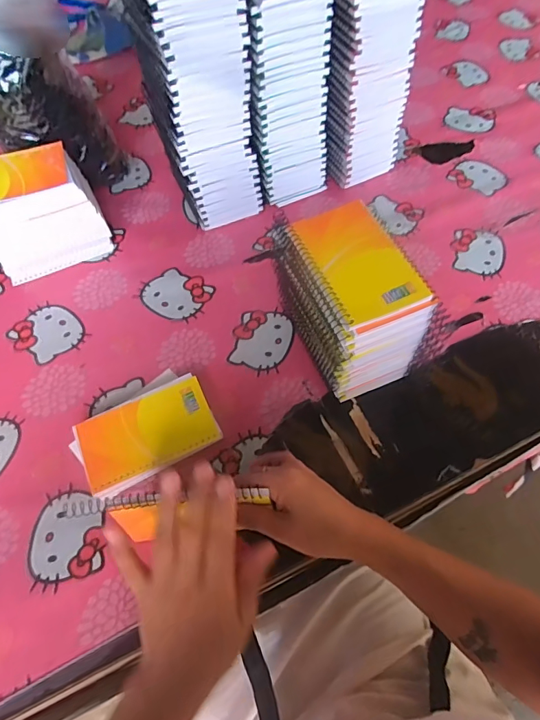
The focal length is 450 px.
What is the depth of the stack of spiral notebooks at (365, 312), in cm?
46.0
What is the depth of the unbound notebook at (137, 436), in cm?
46.2
